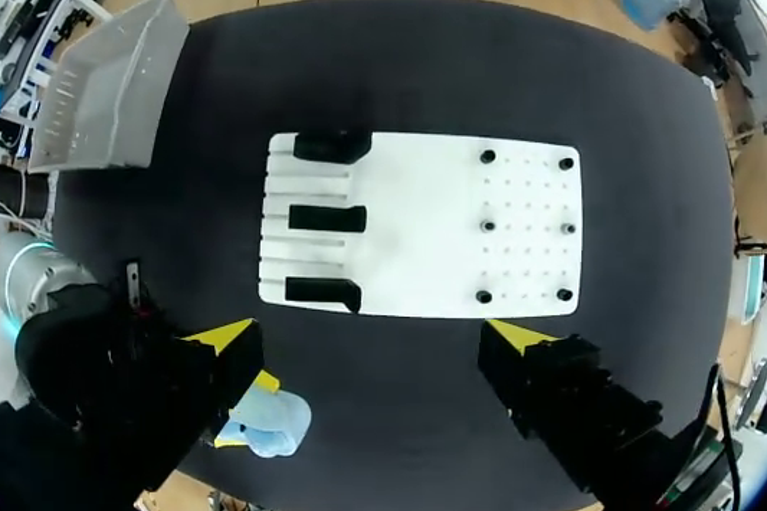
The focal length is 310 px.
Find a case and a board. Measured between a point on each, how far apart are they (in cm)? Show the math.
Case: pixel (271, 425), depth ≈ 9.6 cm
Board: pixel (429, 228), depth ≈ 25.2 cm
Offset across the image ≈ 11.3 cm
Depth offset = 25.2 - 9.6 = 15.6 cm
Total distance = sqrt(offset across the image^2 + depth offset^2) = sqrt(11.3^2 + 15.6^2) = 19.3 cm
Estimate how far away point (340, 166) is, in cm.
26.3
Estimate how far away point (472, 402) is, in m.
0.24
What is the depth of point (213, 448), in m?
0.26
